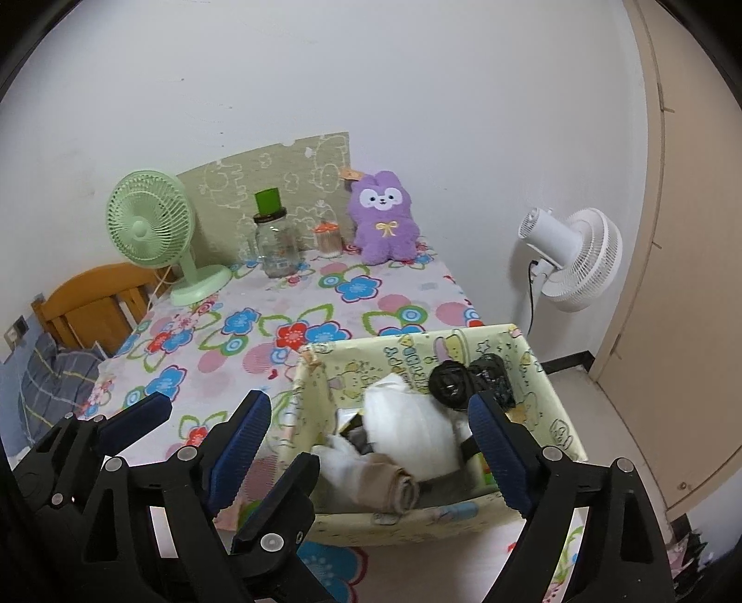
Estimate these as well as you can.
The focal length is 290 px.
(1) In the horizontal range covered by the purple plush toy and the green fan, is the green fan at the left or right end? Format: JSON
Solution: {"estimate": "left"}
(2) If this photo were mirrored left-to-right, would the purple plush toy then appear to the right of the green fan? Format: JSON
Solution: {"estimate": "no"}
